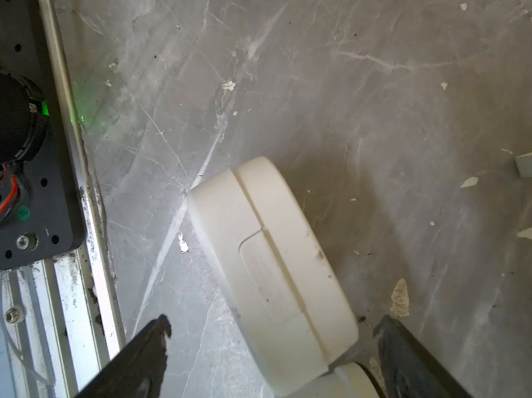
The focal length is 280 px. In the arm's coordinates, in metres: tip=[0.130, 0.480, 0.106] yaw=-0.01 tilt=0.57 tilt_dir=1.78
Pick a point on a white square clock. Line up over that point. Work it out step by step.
White square clock: at (270, 262)
Where the gripper would land: (275, 314)
Error right in the image ~ -0.002 m
Error up in the image ~ 0.020 m
Image right, in the arm's axes = (cos(yaw), sin(yaw)) = (cos(-0.01), sin(-0.01)) = (1.000, -0.010)
Image up, in the arm's axes = (-sin(yaw), cos(yaw)) = (0.010, 1.000)
Move = error right * image right + error up * image up = -0.002 * (1.000, -0.010) + 0.020 * (0.010, 1.000) = (-0.002, 0.020) m
Target = tip + move = (0.130, 0.480) + (-0.002, 0.020) = (0.128, 0.500) m
Length of the move = sqrt((-0.002)**2 + 0.020**2) = 0.02010 m
Lined up already (within 0.02 m)? 0.02010 >= 0.02, so no
